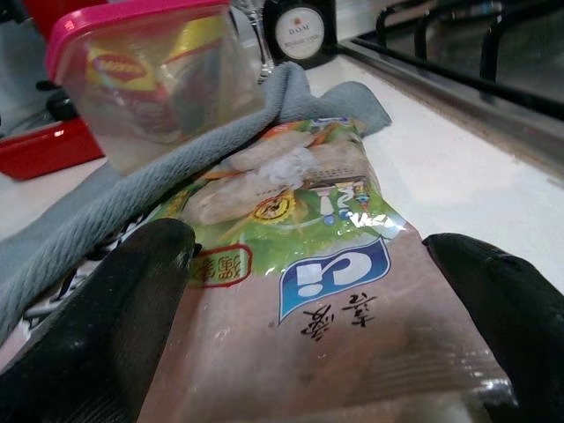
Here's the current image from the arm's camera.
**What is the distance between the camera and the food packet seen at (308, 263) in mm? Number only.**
100

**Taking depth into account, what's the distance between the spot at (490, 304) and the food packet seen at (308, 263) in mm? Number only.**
45

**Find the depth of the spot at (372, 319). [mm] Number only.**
81

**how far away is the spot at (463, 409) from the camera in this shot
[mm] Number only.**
67

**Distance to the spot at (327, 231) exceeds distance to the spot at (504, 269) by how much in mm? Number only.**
35

